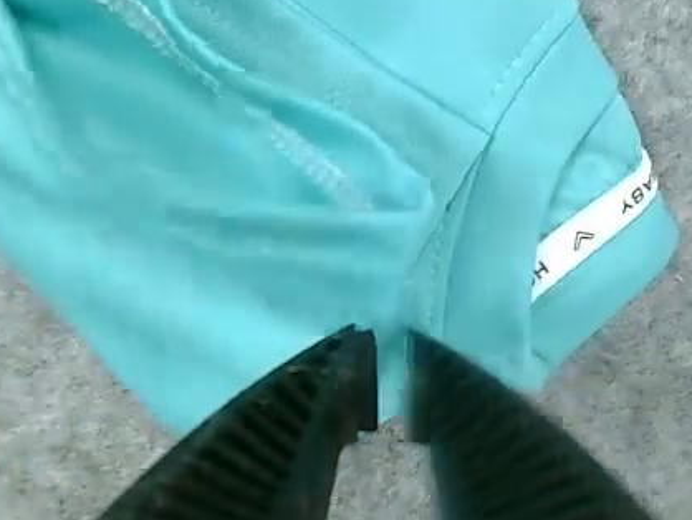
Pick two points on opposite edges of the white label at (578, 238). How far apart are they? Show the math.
Real size ≈ 3.8 cm
Endpoints: (535, 278), (652, 171)
Apparent size = √((652 − 535)² + (278 − 171)²) = 159 px
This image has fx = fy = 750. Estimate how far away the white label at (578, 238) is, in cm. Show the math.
Depth = focal length × real size / apparent size = 750 × 3.8 / 159 = 17.9 cm
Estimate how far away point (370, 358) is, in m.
0.132
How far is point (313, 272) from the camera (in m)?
0.159
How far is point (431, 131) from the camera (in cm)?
15.8
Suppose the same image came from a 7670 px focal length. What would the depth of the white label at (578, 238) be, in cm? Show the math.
Depth = focal length × real size / apparent size = 7670 × 3.8 / 159 = 183.3 cm
